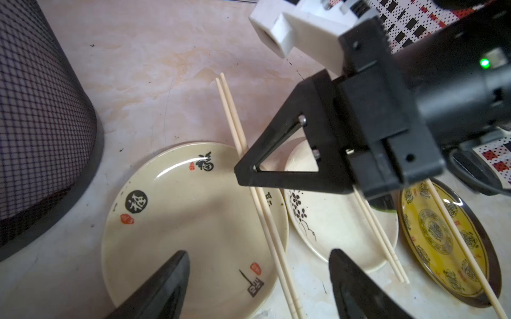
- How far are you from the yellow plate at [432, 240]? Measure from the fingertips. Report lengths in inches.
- 10.7 in
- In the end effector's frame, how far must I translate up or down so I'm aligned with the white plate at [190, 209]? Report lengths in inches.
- down 1.1 in
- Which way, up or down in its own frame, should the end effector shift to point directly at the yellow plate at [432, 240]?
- down
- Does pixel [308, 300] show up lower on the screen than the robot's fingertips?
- yes
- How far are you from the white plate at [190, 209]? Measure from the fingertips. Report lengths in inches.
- 3.8 in
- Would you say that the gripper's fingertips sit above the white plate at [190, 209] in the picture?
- no
